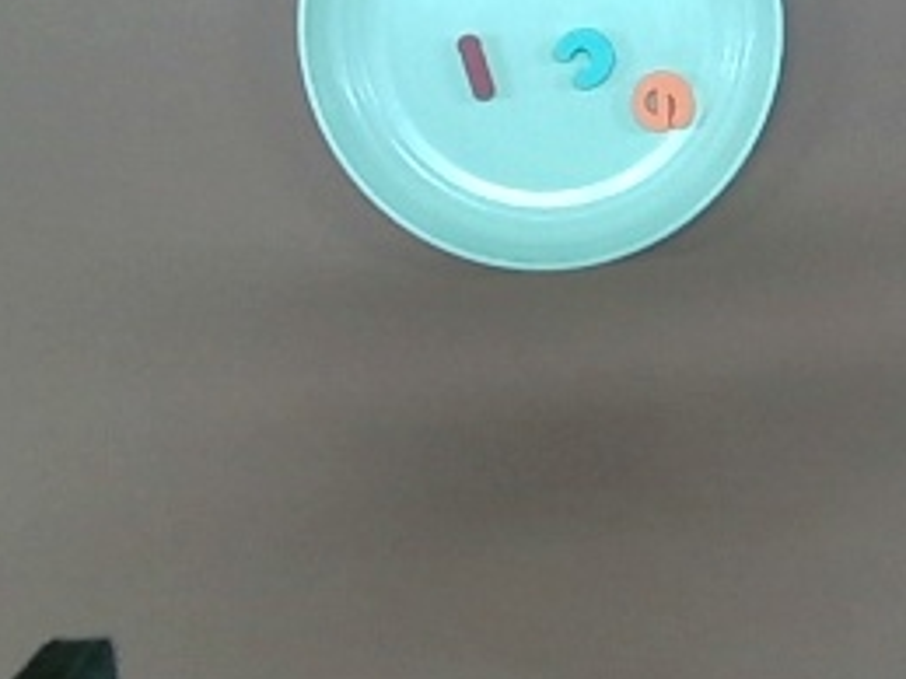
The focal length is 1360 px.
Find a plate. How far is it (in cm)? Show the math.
Location: (540, 26)
Endpoints: (299, 28), (781, 28)
Size in pixels = 781 - 299 = 482 px
True size ≈ 19.7 cm
Distance from the camera = focal length · true size / size in pixels = 1360 · 19.7 / 482 = 55.6 cm
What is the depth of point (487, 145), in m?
0.58
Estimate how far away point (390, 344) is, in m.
0.60
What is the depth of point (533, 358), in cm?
59.7
